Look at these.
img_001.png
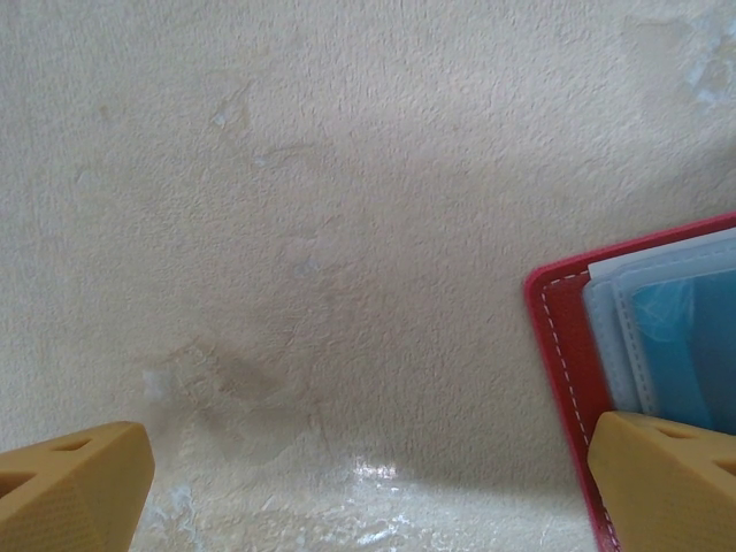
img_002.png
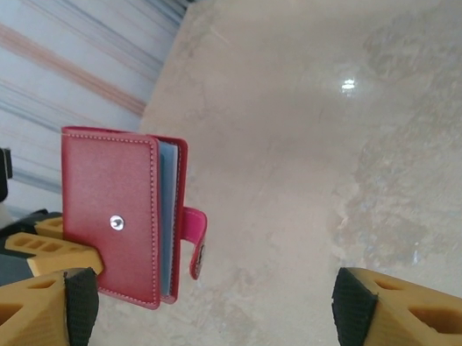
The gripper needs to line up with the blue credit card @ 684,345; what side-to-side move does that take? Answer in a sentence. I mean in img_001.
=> In the left-right direction, the blue credit card @ 684,345 is displaced from the claw by 6.0 cm right.
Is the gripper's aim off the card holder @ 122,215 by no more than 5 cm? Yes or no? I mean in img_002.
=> No
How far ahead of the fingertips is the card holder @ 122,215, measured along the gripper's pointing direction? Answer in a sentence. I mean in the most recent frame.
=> The along-axis distance from the fingertips to the card holder @ 122,215 works out to 9.3 cm.
